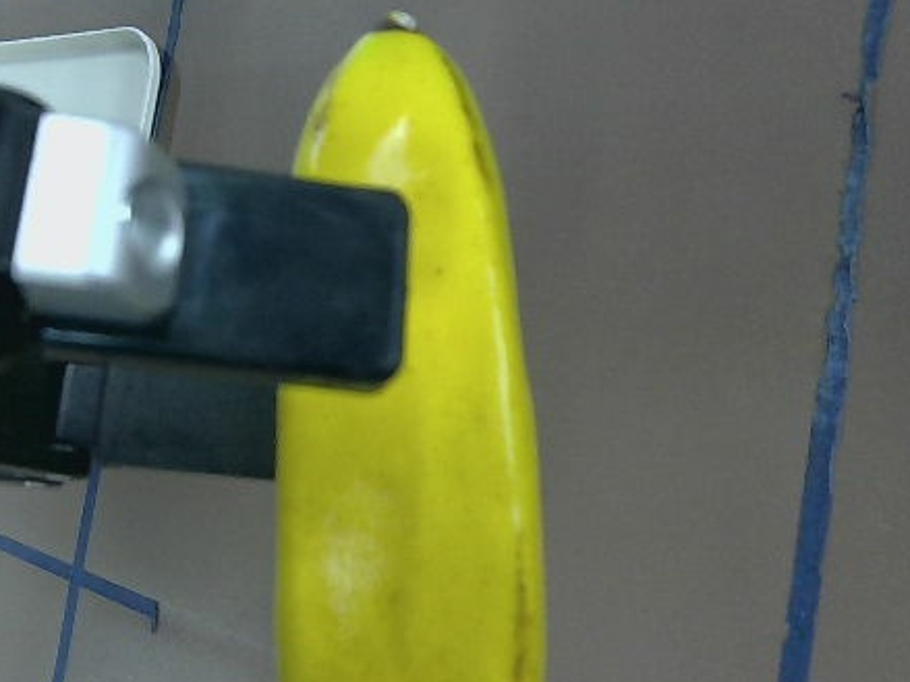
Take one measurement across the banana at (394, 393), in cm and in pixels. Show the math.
True size: about 3.7 cm
Edges: (280, 393), (529, 393)
Apparent size = 529 - 280 = 249 px
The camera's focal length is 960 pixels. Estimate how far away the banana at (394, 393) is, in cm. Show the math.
Distance = focal length * true size / apparent size = 960 * 3.7 / 249 = 14.3 cm
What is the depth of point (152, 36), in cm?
62.6
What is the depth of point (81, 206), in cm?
11.5
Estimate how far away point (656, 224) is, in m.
0.40
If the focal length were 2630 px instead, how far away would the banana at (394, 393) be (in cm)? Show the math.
Distance = focal length * true size / apparent size = 2630 * 3.7 / 249 = 39.1 cm
